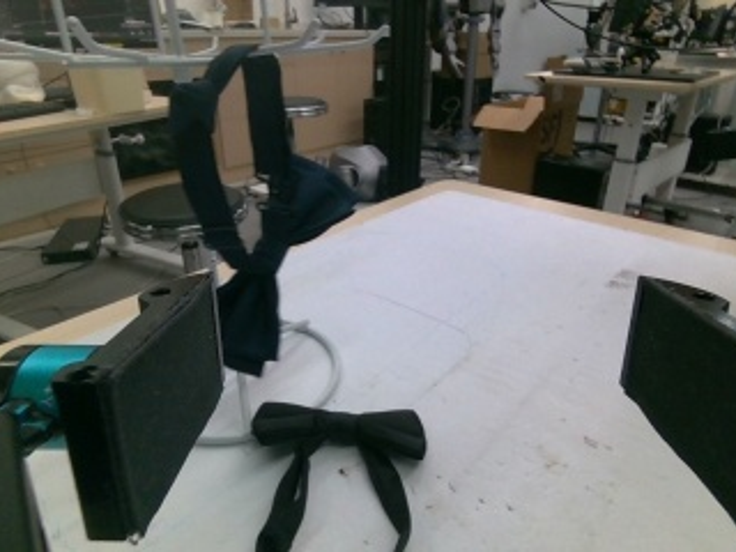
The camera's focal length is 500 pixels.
How far is point (x=376, y=118) located from point (x=244, y=279) (cm)? Answer: 315.8 cm
How far back from the lens is point (x=244, y=279) (cm)? Answer: 25.3 cm
From where this photo was taken, how far away is point (x=376, y=118) (cm)? Answer: 323.8 cm
What depth would a depth sensor at the camera report for point (x=484, y=438) (cm)? Answer: 29.6 cm
